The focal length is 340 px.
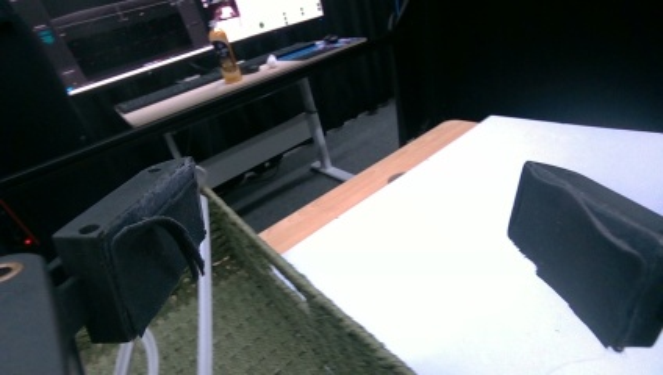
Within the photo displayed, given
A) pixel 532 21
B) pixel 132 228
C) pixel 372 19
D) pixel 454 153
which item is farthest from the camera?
pixel 372 19

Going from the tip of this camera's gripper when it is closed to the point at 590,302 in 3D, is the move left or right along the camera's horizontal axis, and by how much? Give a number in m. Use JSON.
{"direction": "right", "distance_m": 0.044}

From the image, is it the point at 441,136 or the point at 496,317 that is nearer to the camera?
the point at 496,317

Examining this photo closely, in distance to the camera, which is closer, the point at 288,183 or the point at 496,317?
the point at 496,317

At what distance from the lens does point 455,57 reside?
4.075 feet

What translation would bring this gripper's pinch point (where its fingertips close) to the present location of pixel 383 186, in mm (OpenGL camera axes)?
(72, 4, -422)

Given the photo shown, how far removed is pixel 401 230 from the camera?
43.3 centimetres

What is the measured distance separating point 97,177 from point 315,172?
41.96 inches

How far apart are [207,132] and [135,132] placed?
721mm

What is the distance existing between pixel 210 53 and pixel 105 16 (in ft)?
1.270

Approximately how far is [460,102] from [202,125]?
115.0cm

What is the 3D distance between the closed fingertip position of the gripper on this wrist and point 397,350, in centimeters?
23.4

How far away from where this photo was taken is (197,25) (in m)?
1.398

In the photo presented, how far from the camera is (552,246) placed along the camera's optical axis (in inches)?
3.11

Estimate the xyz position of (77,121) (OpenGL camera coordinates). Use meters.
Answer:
(-0.875, 0.230, -1.158)

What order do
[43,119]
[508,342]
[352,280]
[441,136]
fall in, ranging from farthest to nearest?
[43,119], [441,136], [352,280], [508,342]

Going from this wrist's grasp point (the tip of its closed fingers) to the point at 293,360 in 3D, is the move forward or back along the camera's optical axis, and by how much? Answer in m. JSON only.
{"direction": "forward", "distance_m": 0.189}

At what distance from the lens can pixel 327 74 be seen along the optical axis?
224.9 centimetres

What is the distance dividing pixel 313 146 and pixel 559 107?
1.600m

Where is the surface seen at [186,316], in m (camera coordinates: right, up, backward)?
(-0.161, -0.143, -0.375)

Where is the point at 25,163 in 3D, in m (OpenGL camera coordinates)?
(-1.003, 0.081, -1.103)

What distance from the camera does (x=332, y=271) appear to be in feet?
1.306

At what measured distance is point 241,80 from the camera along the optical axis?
1231 mm

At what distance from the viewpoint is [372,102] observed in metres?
2.561

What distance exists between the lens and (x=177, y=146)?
153.2 centimetres

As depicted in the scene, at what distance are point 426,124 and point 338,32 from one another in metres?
1.018

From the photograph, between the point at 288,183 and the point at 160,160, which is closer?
the point at 160,160
